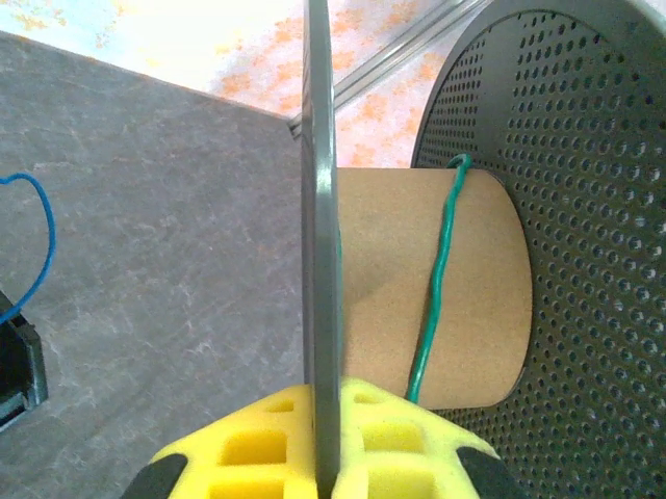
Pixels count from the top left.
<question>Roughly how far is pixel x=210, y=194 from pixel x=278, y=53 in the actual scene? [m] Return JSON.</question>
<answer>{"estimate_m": 0.254}</answer>
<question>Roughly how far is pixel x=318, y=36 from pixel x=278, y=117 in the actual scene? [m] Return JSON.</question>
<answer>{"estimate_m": 0.771}</answer>
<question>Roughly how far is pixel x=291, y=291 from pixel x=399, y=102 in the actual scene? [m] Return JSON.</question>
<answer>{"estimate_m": 0.403}</answer>
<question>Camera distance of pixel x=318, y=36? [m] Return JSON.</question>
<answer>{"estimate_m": 0.064}</answer>
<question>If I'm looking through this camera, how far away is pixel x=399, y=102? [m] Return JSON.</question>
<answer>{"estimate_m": 0.749}</answer>
